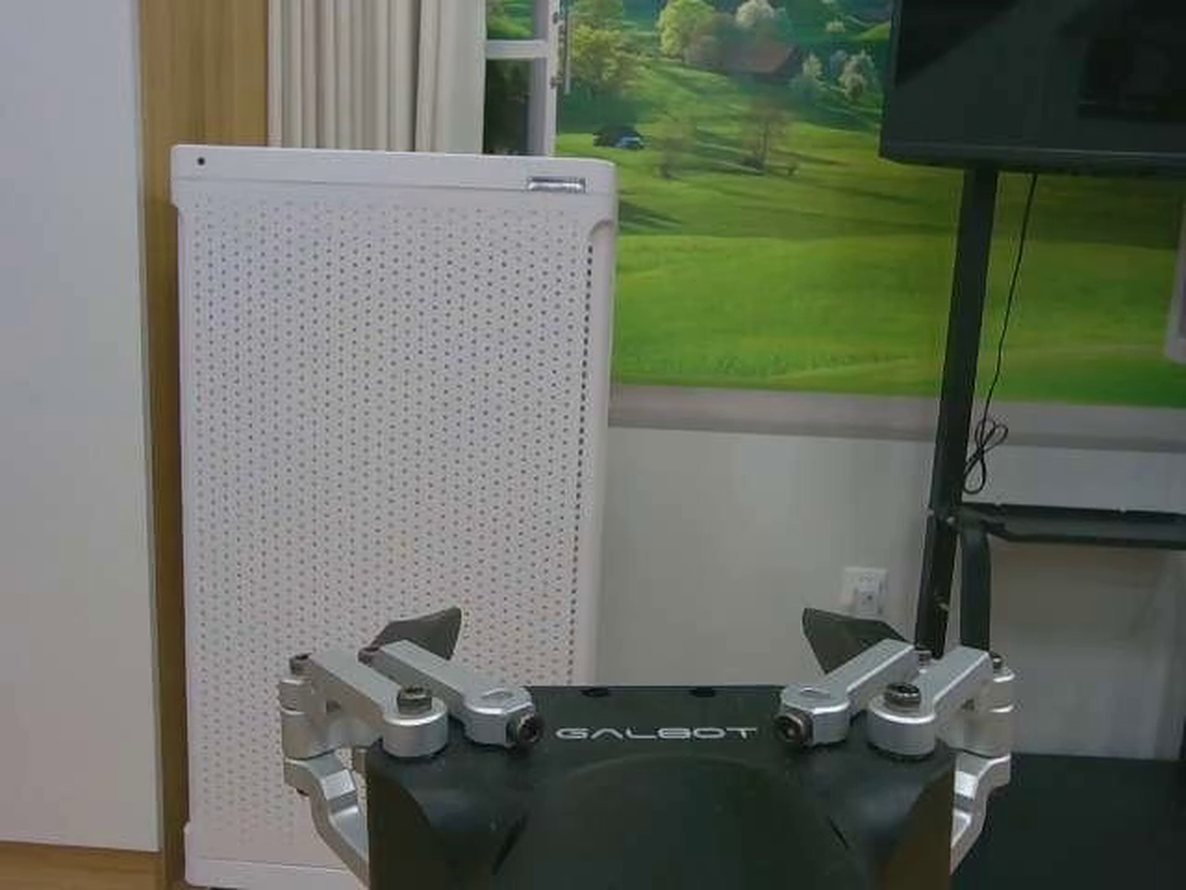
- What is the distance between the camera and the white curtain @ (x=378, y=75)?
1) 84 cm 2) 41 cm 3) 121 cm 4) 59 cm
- 3
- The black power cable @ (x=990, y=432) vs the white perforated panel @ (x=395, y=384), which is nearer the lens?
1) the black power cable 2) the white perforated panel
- 2
